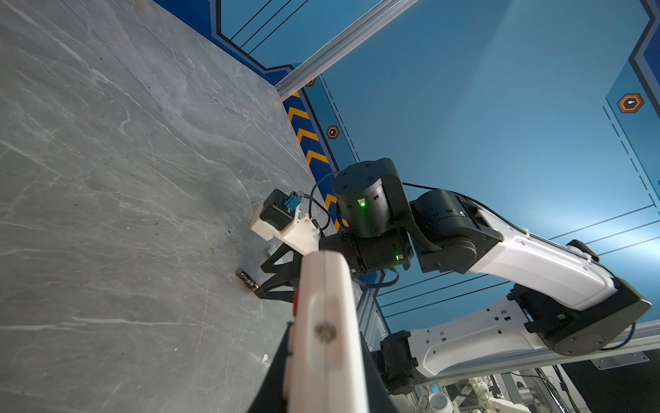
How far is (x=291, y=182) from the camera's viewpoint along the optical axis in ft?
1.981

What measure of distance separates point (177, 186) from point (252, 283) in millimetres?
161

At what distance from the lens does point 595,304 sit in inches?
11.66

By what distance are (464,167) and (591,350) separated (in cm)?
45.8

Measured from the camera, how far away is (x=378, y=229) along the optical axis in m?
0.253

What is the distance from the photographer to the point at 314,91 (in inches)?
32.33

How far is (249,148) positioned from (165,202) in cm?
23.7

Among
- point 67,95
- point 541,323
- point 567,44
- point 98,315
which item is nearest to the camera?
point 98,315

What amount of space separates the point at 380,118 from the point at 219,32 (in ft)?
1.617

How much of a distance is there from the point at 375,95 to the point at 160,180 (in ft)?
2.188

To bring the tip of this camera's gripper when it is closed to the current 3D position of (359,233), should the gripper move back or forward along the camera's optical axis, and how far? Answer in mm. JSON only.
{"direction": "forward", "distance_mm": 168}

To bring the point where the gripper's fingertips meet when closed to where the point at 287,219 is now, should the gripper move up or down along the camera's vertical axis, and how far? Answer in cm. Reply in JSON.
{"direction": "up", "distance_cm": 3.3}

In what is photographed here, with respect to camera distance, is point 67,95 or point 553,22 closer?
point 67,95

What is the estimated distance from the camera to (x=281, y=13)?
22.99 inches

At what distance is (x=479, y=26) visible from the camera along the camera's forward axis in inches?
25.11

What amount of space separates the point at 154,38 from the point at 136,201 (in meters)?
0.282

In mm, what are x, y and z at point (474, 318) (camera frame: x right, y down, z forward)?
(267, 189, 403)

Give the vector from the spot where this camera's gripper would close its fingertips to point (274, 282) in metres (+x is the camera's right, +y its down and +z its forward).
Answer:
(-0.060, 0.047, 0.210)

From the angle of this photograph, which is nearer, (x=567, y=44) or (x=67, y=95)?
(x=67, y=95)

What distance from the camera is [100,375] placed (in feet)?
0.584

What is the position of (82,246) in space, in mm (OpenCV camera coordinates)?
(-205, 35, 198)

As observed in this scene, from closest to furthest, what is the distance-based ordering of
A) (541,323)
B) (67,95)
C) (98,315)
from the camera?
(98,315)
(67,95)
(541,323)

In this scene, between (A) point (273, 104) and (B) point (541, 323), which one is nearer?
(B) point (541, 323)

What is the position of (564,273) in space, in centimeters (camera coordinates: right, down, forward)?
(29.7, 8.1, 28.2)

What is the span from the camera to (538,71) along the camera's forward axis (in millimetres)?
600

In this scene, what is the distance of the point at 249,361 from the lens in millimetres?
294

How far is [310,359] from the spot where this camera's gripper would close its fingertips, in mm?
48
